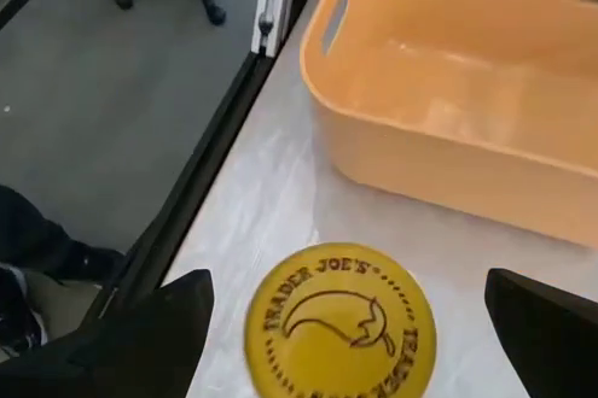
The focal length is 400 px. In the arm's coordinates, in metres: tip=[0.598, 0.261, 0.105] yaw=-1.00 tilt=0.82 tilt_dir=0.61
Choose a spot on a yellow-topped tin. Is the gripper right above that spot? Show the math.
Yellow-topped tin: pixel (338, 335)
Where the gripper would land: (354, 283)
Error right in the picture ≈ -0.005 m
Error up in the picture ≈ -0.015 m
Picture right, in the arm's axes = (cos(yaw), sin(yaw)) = (cos(-1.00), sin(-1.00)) = (0.540, -0.841)
Picture up, in the arm's axes = (-sin(yaw), cos(yaw)) = (0.841, 0.540)
Move = error right × picture right + error up × picture up = -0.005 × (0.540, -0.841) + (-0.015) × (0.841, 0.540) = (-0.015, -0.004) m
New position = tip + move = (0.598, 0.261) + (-0.015, -0.004) = (0.583, 0.257) m
Distance to move = √((-0.015)² + (-0.004)²) = 0.016 m
Lined up (within 0.02 m)? 0.016 < 0.02, so yes
